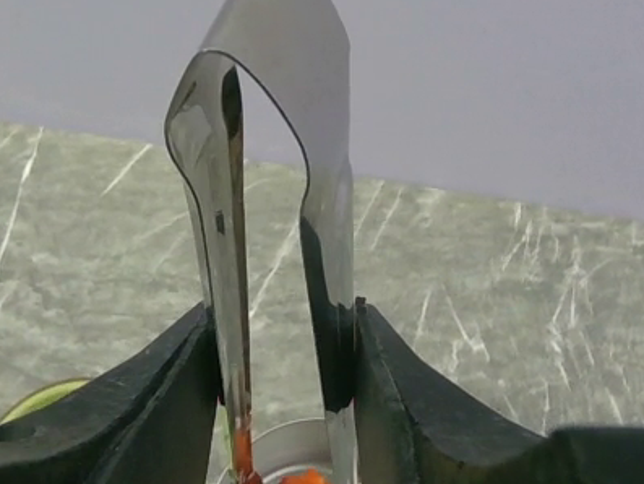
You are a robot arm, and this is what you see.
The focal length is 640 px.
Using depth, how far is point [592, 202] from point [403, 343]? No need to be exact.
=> 47 cm
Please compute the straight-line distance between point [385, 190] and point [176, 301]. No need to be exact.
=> 19 cm
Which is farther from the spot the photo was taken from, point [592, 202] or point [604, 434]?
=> point [592, 202]
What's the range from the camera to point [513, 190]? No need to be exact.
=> 53 cm
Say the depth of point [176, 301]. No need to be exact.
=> 44 cm
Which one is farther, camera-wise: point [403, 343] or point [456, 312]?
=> point [456, 312]
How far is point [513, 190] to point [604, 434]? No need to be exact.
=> 52 cm
